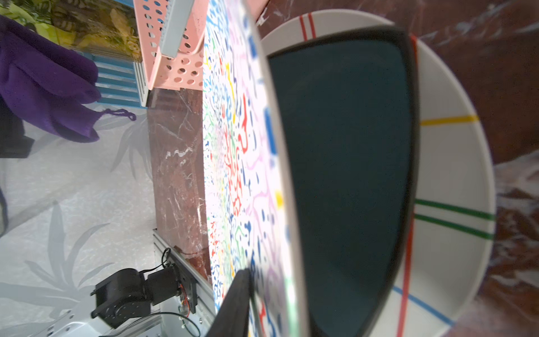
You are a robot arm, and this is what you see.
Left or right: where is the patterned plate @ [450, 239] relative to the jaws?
The patterned plate @ [450, 239]? right.
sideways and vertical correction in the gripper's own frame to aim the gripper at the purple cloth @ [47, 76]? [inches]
Move 11.0 inches left and 3.1 inches up.
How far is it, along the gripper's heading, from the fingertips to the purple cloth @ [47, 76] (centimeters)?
About 19.8 centimeters, forward only.
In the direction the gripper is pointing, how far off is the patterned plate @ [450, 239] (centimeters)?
Something like 0.6 centimeters.
